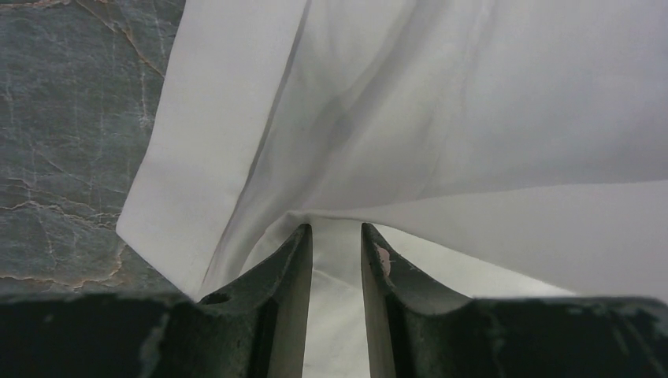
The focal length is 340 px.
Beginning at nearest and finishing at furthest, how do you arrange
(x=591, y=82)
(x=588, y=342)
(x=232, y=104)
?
(x=588, y=342)
(x=232, y=104)
(x=591, y=82)

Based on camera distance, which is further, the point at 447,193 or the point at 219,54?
the point at 447,193

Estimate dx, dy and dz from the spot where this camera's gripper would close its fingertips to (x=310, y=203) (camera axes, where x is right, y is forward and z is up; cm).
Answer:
(-1.1, 0.8, 1.2)

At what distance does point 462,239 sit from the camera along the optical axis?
0.564 ft

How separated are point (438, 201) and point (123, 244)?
0.495ft

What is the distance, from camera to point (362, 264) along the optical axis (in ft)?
0.44

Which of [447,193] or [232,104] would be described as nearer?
[232,104]

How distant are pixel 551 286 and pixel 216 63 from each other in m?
0.21

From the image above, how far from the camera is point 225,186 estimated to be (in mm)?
150

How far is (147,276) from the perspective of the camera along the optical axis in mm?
162

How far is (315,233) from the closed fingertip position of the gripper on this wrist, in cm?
1.4

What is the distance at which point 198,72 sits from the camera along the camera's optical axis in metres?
0.14

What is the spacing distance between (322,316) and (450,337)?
130mm

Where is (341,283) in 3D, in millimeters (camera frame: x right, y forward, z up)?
(1, 163, -45)

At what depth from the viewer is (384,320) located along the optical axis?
0.243ft

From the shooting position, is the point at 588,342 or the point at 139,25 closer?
the point at 588,342

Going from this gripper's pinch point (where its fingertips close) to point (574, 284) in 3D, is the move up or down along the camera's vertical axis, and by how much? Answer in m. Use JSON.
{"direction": "down", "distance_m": 0.036}

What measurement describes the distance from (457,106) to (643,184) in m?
0.12

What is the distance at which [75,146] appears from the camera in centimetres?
14.3

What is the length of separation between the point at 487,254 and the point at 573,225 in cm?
5.6

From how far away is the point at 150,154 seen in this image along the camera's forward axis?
14.7cm

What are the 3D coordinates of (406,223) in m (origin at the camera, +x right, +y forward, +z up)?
(0.033, 0.167, -0.016)

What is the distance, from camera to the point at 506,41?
0.499 ft

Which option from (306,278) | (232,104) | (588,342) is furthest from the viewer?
(232,104)

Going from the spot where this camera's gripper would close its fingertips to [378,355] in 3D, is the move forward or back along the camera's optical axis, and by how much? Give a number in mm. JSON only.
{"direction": "back", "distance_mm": 64}

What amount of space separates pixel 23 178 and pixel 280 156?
0.11m

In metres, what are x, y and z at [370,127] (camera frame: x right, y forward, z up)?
(0.014, 0.152, 0.028)
